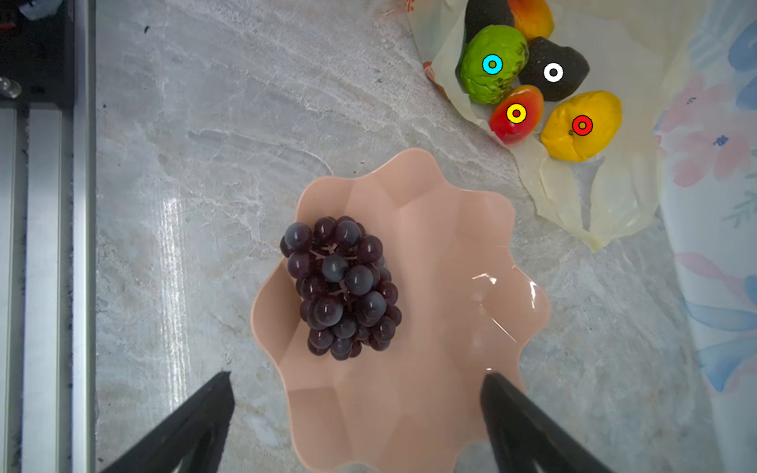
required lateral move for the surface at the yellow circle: right
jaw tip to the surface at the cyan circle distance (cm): 33
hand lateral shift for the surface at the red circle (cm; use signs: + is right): 26
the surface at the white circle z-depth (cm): 33
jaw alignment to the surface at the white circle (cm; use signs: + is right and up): [23, 11]
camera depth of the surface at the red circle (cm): 31
